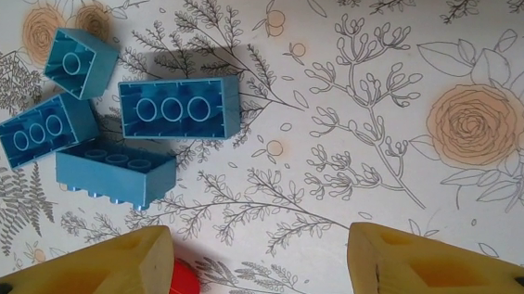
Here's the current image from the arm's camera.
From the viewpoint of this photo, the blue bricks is 19.8 cm away.
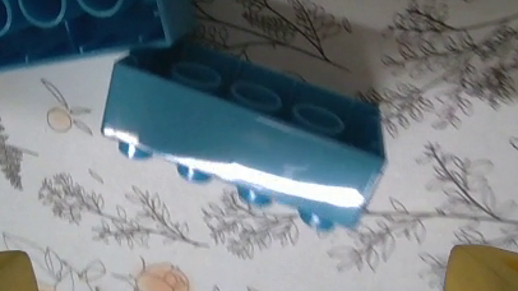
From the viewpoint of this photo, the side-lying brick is 11.0 cm away.
